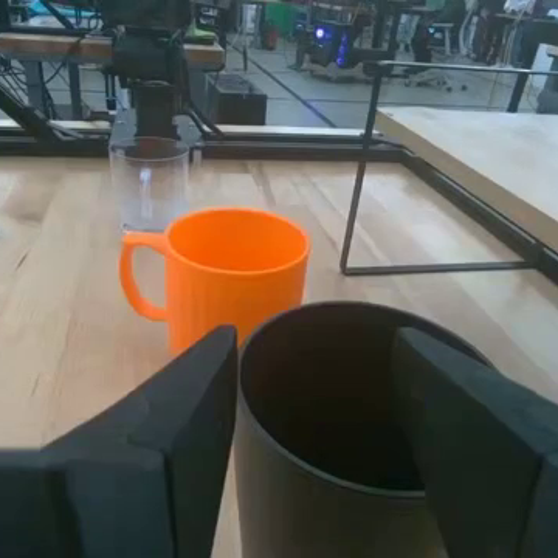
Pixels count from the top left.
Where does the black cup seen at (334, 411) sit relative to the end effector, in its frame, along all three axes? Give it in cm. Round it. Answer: right by 1 cm, down by 5 cm and forward by 5 cm
